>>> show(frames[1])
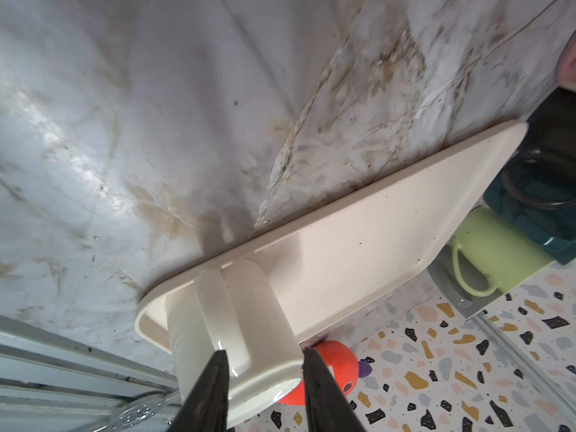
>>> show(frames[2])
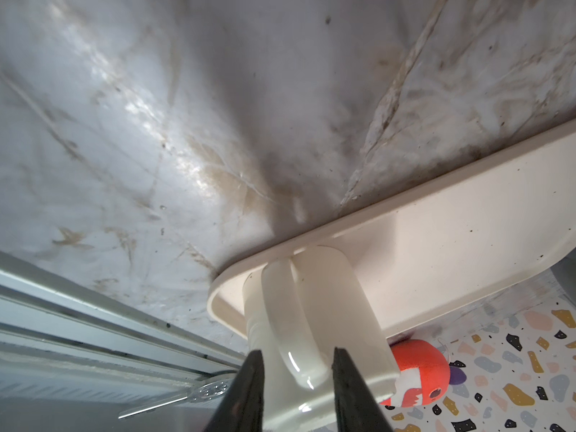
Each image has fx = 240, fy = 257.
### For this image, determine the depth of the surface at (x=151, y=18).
It's roughly 2.8 inches from the lens.

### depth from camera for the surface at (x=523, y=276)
Estimated at 12.9 inches.

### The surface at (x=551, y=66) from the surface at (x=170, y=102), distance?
Around 6.8 inches.

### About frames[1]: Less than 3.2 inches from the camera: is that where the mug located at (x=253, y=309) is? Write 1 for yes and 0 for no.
0

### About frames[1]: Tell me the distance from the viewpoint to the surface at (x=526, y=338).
Estimated at 28.0 inches.

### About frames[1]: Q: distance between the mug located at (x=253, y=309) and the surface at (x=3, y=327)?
Estimated: 5.7 inches.

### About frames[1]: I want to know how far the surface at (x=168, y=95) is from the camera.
Estimated at 3.8 inches.

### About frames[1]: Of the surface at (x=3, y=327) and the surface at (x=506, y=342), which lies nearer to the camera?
Going with the surface at (x=3, y=327).

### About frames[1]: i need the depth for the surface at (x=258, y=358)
About 5.3 inches.

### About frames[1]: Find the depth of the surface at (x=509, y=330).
It's about 29.6 inches away.

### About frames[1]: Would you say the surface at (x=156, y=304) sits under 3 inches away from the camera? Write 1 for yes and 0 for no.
0

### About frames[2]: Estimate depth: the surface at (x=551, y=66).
Around 4.5 inches.

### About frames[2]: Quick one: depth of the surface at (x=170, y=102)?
Close to 3.4 inches.

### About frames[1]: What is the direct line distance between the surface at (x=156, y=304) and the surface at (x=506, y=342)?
Close to 39.6 inches.

